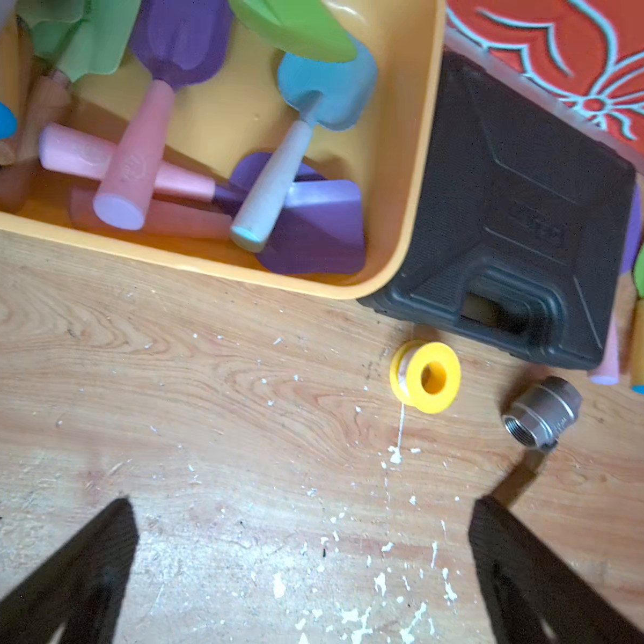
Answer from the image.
Where do I need to move, side to side and up and down, to be pointing at the storage box at (231, 117)? A rough figure will do. Write numbers in words. Answer: left by fifty-two millimetres / up by eighty-eight millimetres
Find the distance between the black case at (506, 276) and the camera. A rough figure will do. Write numbers in words. Answer: two hundred eighty-five millimetres
What's the lateral misalignment of the purple-bladed shovel at (181, 30) relative to the jaws? A rough figure will do. Write numbers in words. Answer: left by eighty-three millimetres
To have my jaws aim straight at the pink handle at (127, 184), which way in my camera view: up or down? Answer: up
Is the pink handle at (127, 184) located on the left relative to the gripper in this image? Answer yes or no. Answer: yes
Give the horizontal offset in the image from the fingertips to the black case. A rough figure will do. Write numbers in words. Answer: right by one hundred sixty-three millimetres
How far into the scene is the purple-bladed shovel at (181, 30), counting from the camera? A rough figure will do. Write numbers in words. Answer: two hundred fifty-two millimetres
